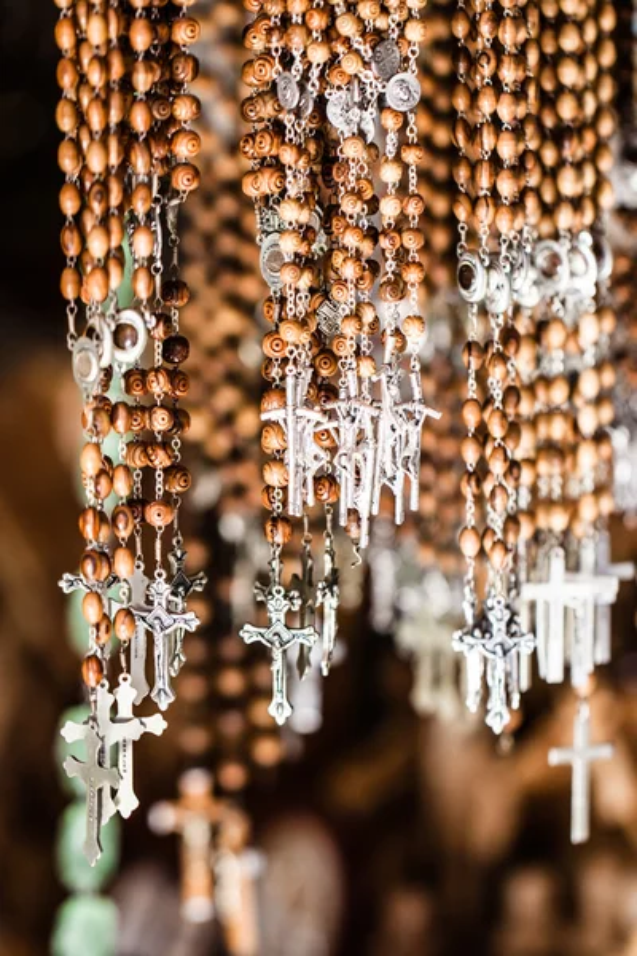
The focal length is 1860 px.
### The metal cross pendant @ <279, 639> width? No need to be exact. Tell me briefly.
The metal cross pendant @ <279, 639> measures 0.02 m across.

### What's the overall length of the cross-shaped charm @ <354, 456>? No need to be exact. Tell me briefly.
In real life, the cross-shaped charm @ <354, 456> is about 0.04 m long.

### What's the z-distance of the metal cross pendant @ <279, 639> from the camera? No need to be exact. Tell me briefly.
The distance from the camera to the metal cross pendant @ <279, 639> is 0.51 m.

### Looking at this picture, how long is the metal cross pendant @ <279, 639>? No need to be exact. Tell me briefly.
Judging from the image, the metal cross pendant @ <279, 639> is about 0.04 m long.

### From this vantage point, how far off is the cross-shaped charm @ <354, 456>? No need to be exact. Tell me briefly.
From the lens, the cross-shaped charm @ <354, 456> is about 0.50 m away.

### Using depth, how far is the cross-shaped charm @ <354, 456> from the metal cross pendant @ <279, 639>? No need to be exact. Tell me briefly.
The estimated distance from the metal cross pendant @ <279, 639> to the cross-shaped charm @ <354, 456> is 0.05 m.

